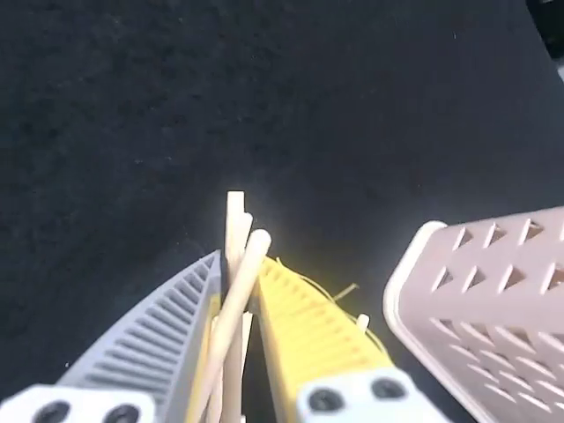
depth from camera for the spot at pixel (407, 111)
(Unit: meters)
0.244 meters
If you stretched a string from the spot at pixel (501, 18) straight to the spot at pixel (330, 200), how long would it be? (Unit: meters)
0.236 meters
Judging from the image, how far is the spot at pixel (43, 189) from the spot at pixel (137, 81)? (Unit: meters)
0.058 meters
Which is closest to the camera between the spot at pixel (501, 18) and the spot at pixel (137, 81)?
the spot at pixel (137, 81)
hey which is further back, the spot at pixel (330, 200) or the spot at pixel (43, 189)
the spot at pixel (330, 200)
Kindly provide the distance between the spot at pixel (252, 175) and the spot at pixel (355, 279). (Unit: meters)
0.076 meters
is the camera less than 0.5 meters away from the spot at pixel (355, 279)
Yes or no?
yes
